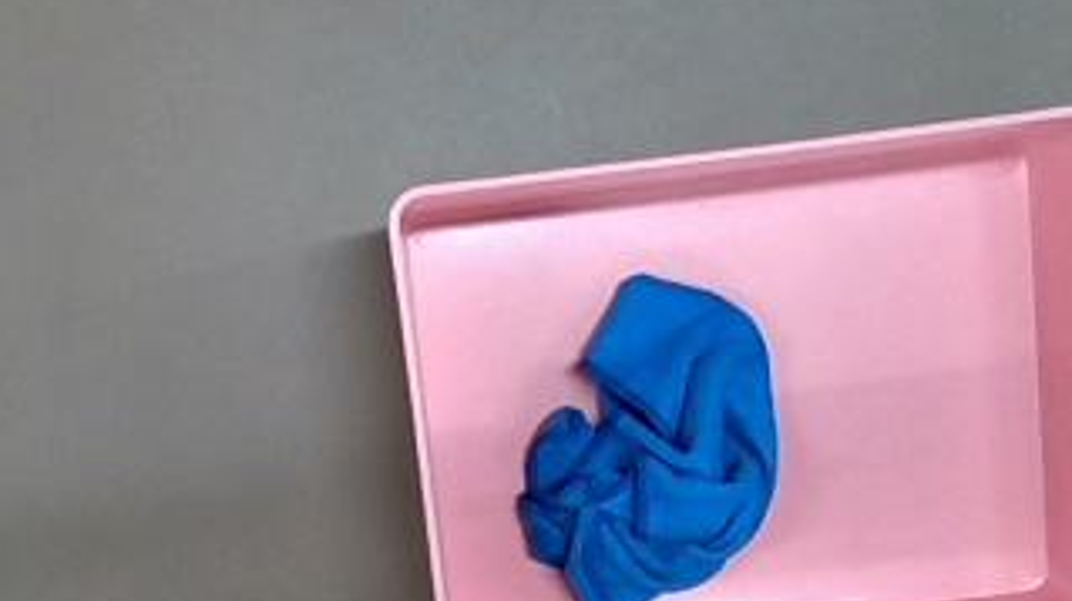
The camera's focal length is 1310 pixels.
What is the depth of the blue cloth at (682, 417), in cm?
61.9
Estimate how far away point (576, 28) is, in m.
0.602
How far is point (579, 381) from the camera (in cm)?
63.2
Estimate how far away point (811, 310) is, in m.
0.626
